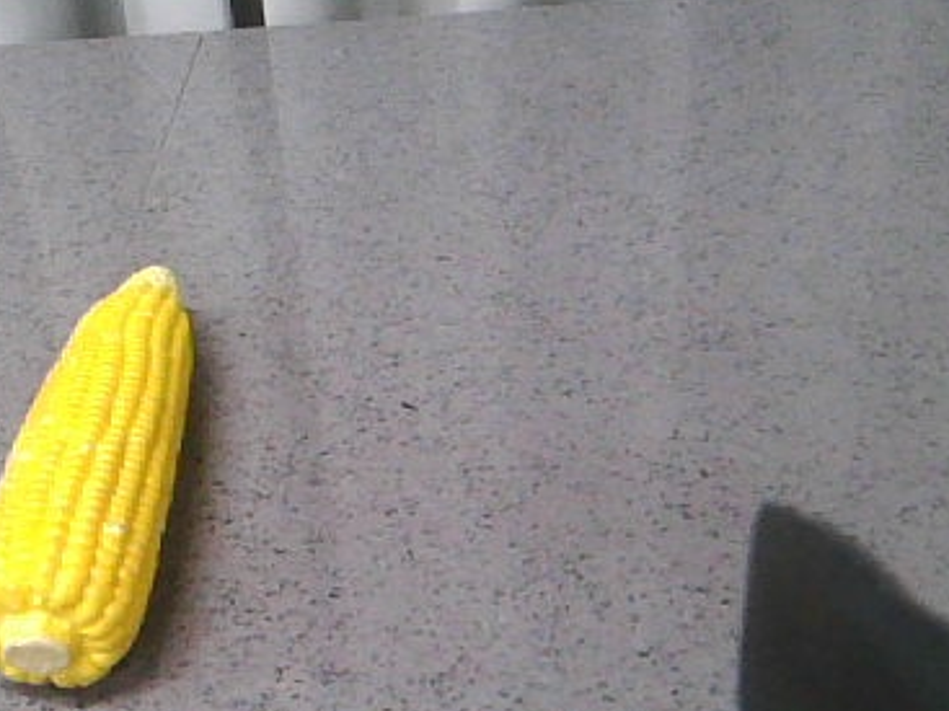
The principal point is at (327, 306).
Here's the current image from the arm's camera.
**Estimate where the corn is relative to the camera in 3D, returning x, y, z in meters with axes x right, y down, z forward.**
(-0.070, 0.066, 0.336)

